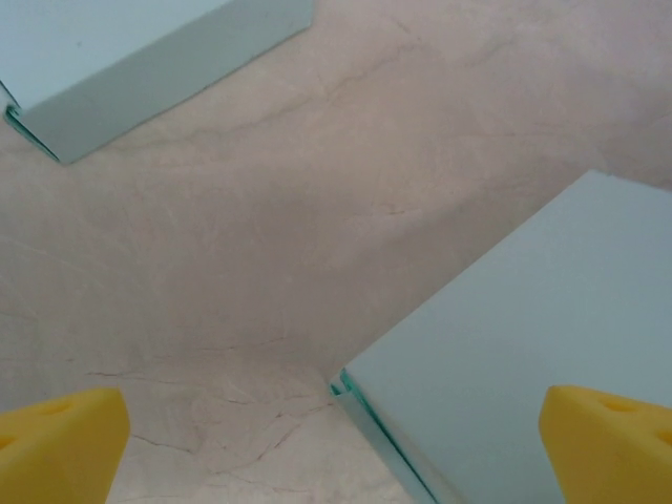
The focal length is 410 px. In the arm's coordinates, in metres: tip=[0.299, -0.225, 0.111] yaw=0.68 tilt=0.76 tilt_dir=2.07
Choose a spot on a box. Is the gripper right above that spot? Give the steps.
Box: at (89, 68)
Where the gripper would land: (297, 394)
Offset right in the image ≈ -0.088 m
Offset up in the image ≈ 0.126 m
Image right, in the arm's axes = (cos(yaw), sin(yaw)) = (cos(0.68), sin(0.68)) = (0.778, 0.629)
Image up, in the arm's axes = (-sin(yaw), cos(yaw)) = (-0.629, 0.778)
Move = offset right × image right + offset up × image up = -0.088 × (0.778, 0.629) + 0.126 × (-0.629, 0.778) = (-0.148, 0.043) m
Target = tip + move = (0.299, -0.225) + (-0.148, 0.043) = (0.151, -0.182) m
Distance to move = √((-0.148)² + 0.043²) = 0.154 m
Lined up (within 0.02 m)? 0.154 ≥ 0.02, so no
